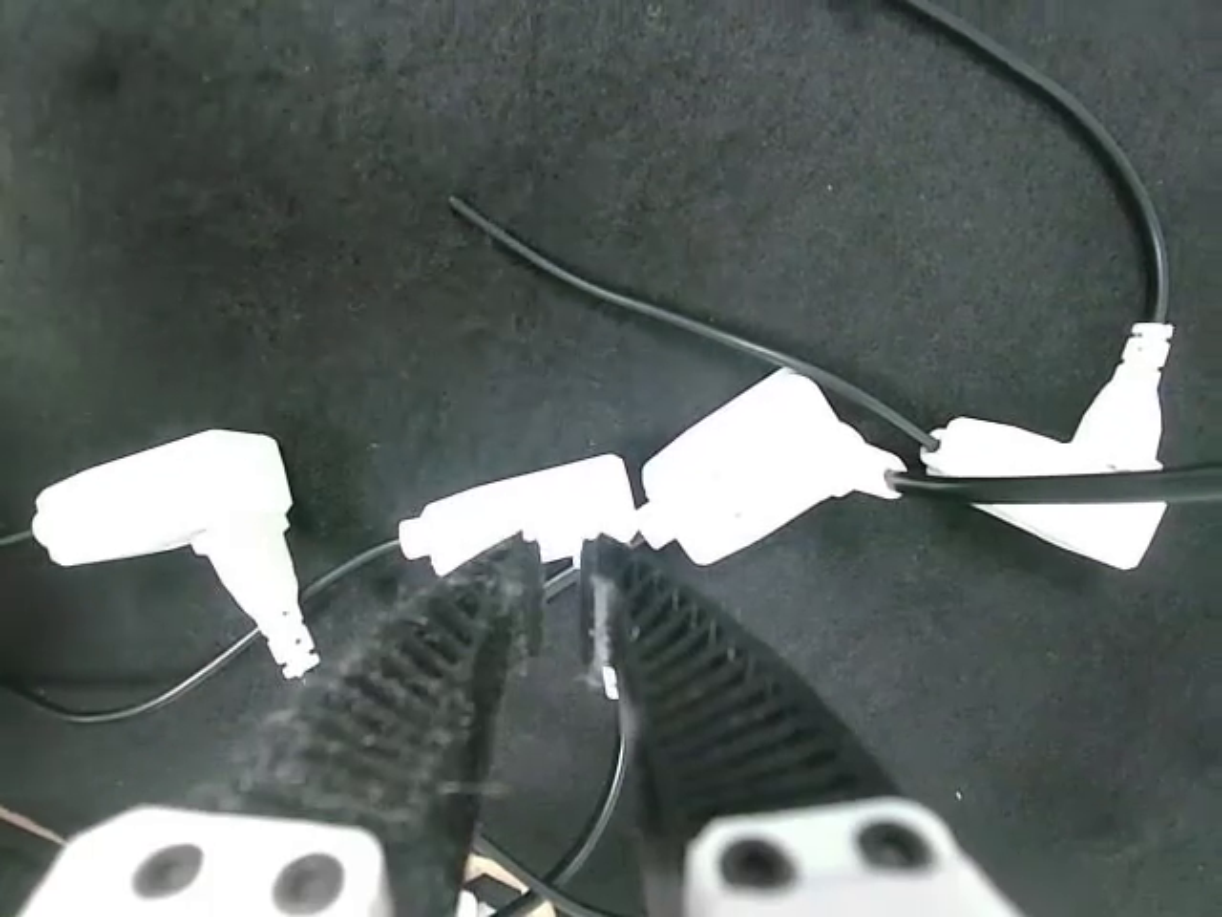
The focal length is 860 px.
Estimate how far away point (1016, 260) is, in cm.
22.0
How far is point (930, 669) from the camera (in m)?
0.246
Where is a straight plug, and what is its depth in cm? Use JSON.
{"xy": [518, 512], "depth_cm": 21.1}
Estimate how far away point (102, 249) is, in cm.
20.8
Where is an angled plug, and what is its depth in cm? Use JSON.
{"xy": [168, 509], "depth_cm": 19.4}
